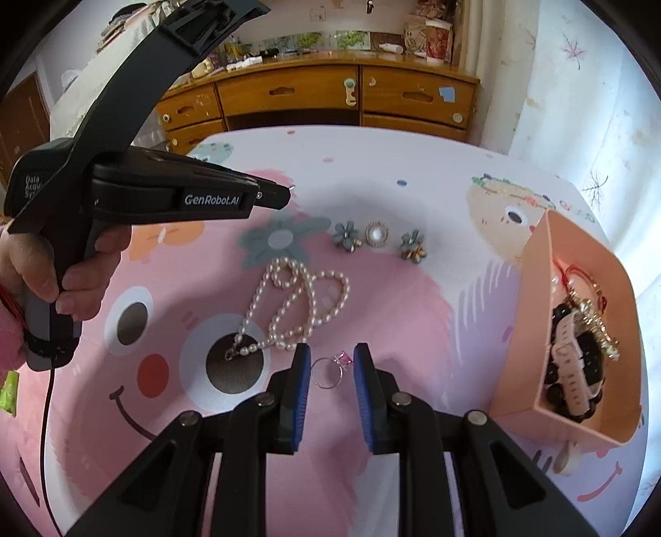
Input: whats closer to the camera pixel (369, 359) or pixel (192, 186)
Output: pixel (192, 186)
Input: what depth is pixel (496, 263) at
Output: approx. 7.0 in
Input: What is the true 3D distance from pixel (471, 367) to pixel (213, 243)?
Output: approx. 8.9 in
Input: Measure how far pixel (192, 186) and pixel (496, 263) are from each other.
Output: approx. 8.5 in
